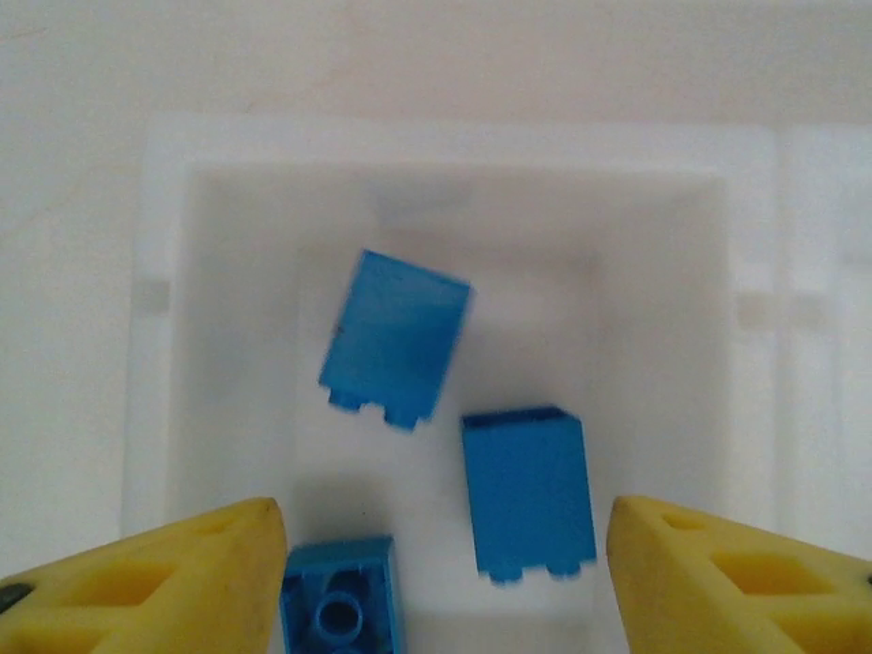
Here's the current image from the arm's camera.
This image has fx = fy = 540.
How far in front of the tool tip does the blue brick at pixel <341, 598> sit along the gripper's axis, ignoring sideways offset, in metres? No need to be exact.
About 0.03 m.
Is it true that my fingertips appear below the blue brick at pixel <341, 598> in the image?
Nope.
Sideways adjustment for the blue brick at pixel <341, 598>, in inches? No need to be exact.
Left 1 in.
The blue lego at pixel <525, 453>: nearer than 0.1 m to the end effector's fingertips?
Yep.
